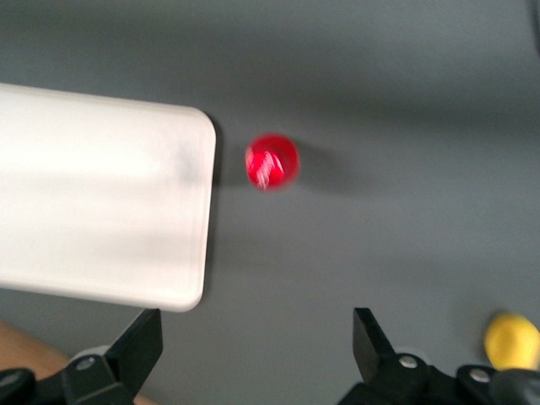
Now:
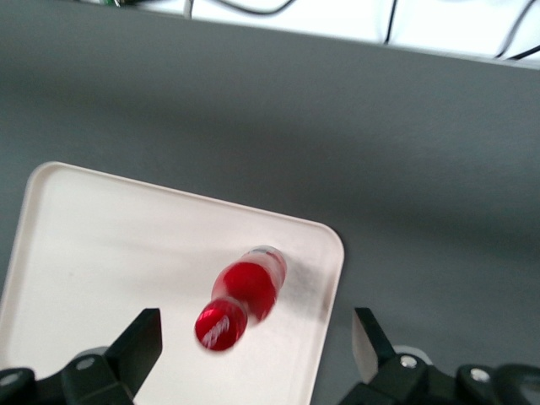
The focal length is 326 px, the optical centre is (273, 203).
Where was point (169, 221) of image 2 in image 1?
[57, 124]
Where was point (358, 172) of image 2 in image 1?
[222, 59]
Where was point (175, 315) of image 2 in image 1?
[81, 208]
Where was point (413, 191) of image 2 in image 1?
[275, 72]
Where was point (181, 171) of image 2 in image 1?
[58, 74]
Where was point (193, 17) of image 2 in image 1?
out of view
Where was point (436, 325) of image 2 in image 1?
[304, 191]
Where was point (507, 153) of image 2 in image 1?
[357, 28]
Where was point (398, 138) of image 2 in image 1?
[257, 21]
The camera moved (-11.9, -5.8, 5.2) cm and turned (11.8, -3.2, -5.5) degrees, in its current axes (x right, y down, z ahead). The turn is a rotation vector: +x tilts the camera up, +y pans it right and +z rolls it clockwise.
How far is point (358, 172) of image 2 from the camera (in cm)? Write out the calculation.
Match in image 1: (222, 59)
Lens distortion: small
With the camera's turn undone = (222, 59) rotated by (-11.8, 3.2, 5.5) degrees = (253, 131)
Shift in x = 253 - 358 = -105 px
Pixels from centre = 253 - 273 = -20 px
Depth = (focal length · move right - pixels from centre · move ahead) / shift = (326 · (-11.9) - (-20) · 5.2) / (-105) = (-3879.4 - (-104)) / (-105) = -3775.4 / (-105) = 36.0 cm
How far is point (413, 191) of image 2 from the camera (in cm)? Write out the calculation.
Match in image 1: (275, 72)
Lens distortion: small
With the camera's turn undone = (275, 72) rotated by (-11.8, 3.2, 5.5) degrees = (301, 146)
Shift in x = 301 - 413 = -112 px
Pixels from centre = 301 - 273 = 28 px
Depth = (focal length · move right - pixels from centre · move ahead) / shift = (326 · (-11.9) - 28 · 5.2) / (-112) = (-3879.4 - 145.6) / (-112) = -4025 / (-112) = 35.9 cm
